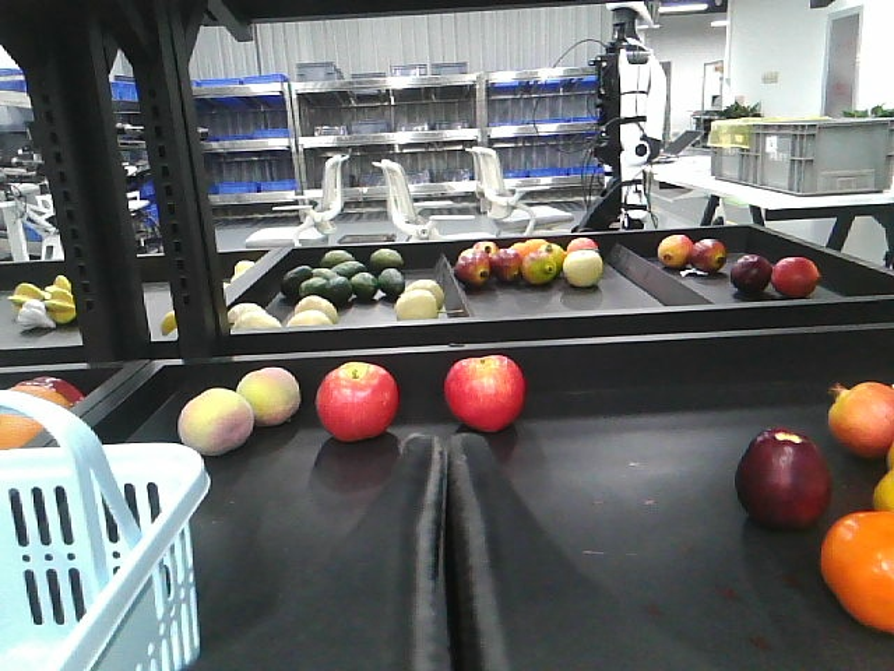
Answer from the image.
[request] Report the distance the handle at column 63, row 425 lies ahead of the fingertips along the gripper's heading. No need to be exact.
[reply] 19 cm
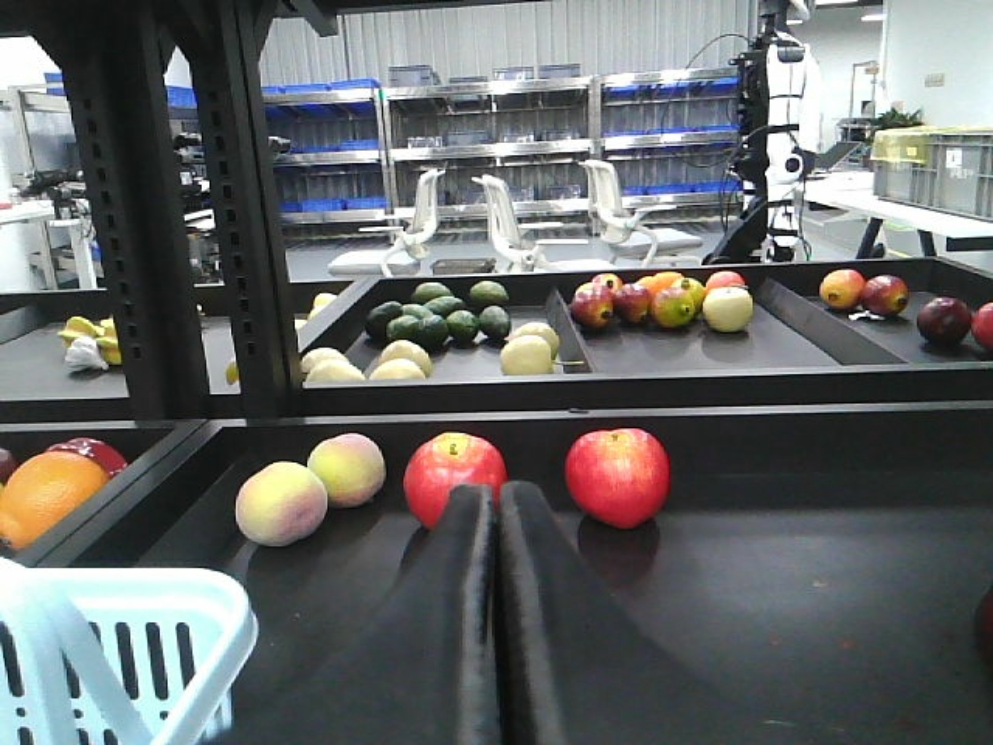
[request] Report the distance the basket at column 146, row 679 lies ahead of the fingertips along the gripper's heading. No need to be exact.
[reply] 22 cm
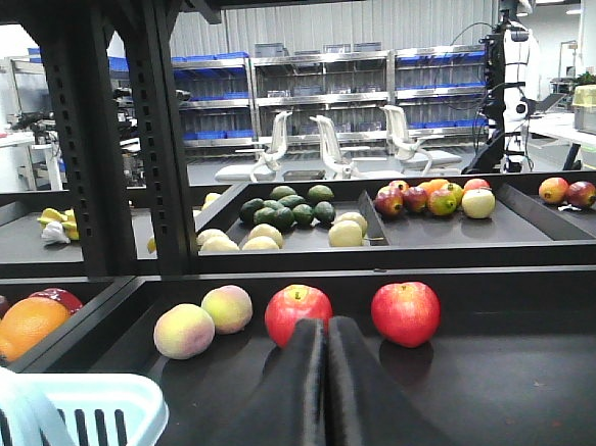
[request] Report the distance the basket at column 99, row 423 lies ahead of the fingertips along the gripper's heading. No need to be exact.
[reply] 23 cm
